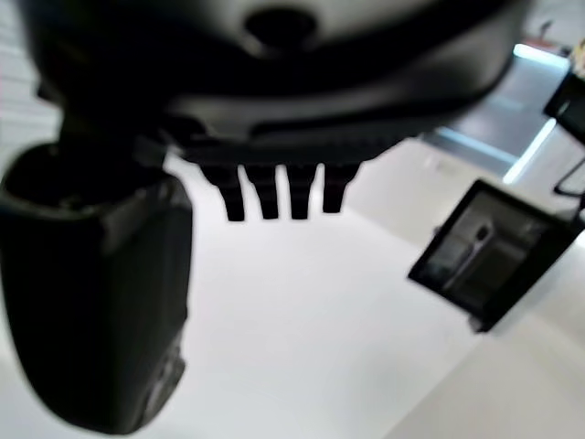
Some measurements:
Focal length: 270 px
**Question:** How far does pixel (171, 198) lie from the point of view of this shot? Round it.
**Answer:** It's roughly 7 cm from the lens.

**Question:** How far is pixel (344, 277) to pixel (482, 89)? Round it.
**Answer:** Somewhere around 106 cm.

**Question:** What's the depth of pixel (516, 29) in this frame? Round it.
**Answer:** 9 cm or so.

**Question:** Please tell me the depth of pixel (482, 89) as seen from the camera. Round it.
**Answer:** 7 cm from the camera.

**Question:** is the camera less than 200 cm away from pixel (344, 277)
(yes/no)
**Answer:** yes

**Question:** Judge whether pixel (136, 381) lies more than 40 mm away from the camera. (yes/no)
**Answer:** yes

